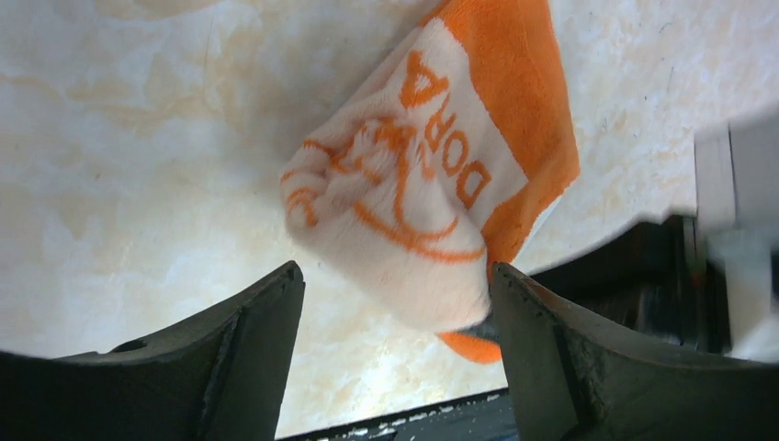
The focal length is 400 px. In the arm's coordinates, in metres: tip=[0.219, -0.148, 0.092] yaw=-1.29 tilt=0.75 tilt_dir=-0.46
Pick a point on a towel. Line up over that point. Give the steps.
Towel: pixel (412, 239)
Spot straight below the gripper: (356, 242)
Offset right in the picture ≈ 0.025 m
Offset up in the picture ≈ -0.001 m
Picture right, in the arm's axes = (cos(yaw), sin(yaw)) = (cos(-1.29), sin(-1.29)) = (0.277, -0.961)
Picture up, in the arm's axes = (-sin(yaw), cos(yaw)) = (0.961, 0.277)
Move = offset right × picture right + offset up × picture up = 0.025 × (0.277, -0.961) + (-0.001) × (0.961, 0.277) = (0.006, -0.024) m
Goal = tip + move = (0.219, -0.148) + (0.006, -0.024) = (0.225, -0.172) m
Distance to move = √(0.006² + (-0.024)²) = 0.025 m
Lined up before the move (within 0.02 m)? 0.025 ≥ 0.02, so no
